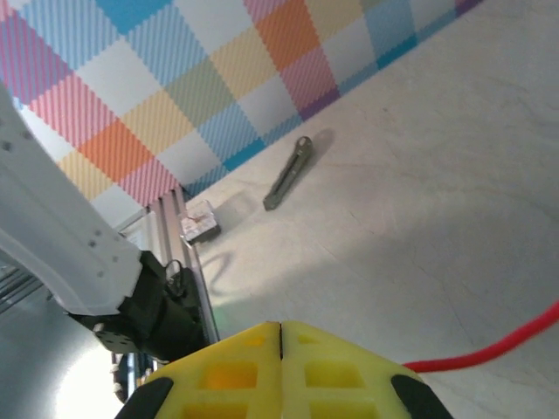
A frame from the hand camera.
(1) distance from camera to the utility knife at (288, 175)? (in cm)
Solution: 51.2 centimetres
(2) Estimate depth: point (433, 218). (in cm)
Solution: 36.9 centimetres
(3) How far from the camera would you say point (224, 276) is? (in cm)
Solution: 45.6 centimetres
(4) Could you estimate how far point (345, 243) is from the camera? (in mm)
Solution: 400 millimetres
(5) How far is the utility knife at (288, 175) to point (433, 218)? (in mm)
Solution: 217 millimetres
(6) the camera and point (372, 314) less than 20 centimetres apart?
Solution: no
